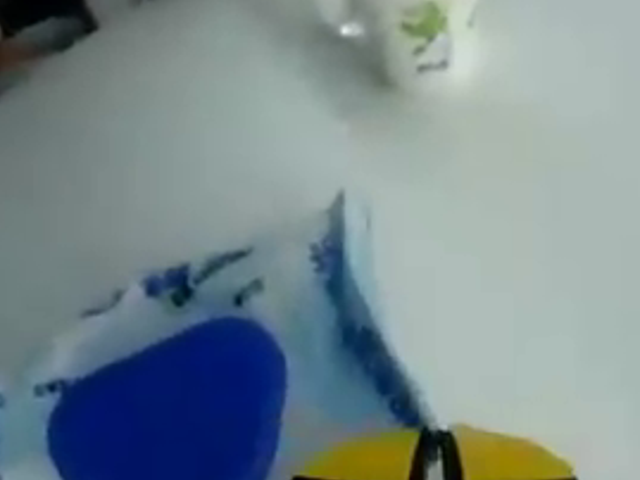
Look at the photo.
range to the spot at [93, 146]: 31 centimeters
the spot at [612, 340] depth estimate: 14 centimeters
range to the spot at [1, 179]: 33 centimeters
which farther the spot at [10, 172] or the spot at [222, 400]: the spot at [10, 172]
